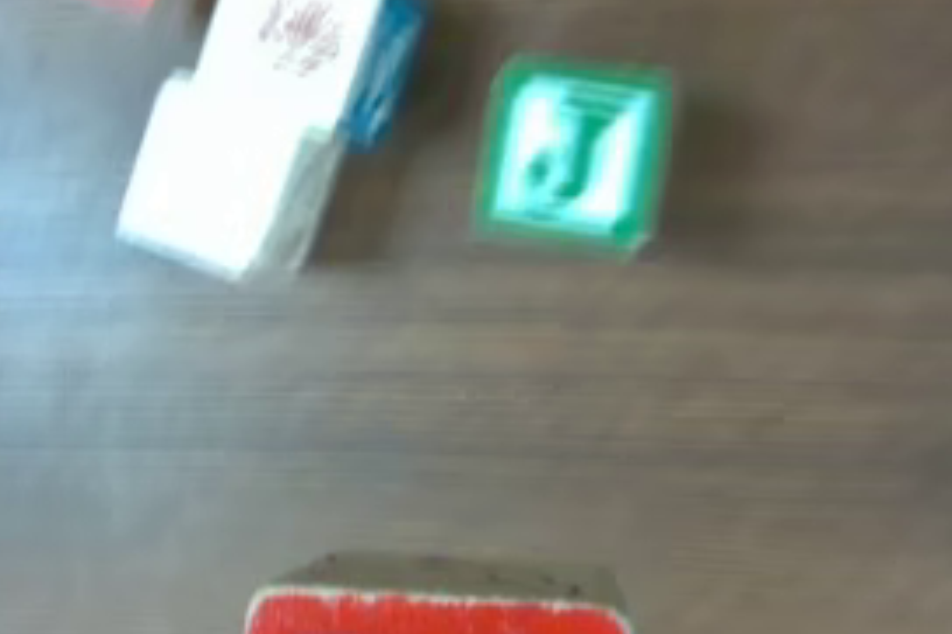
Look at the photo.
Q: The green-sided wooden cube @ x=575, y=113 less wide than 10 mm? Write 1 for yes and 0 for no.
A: 0
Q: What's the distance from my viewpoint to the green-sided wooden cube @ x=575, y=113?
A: 202 mm
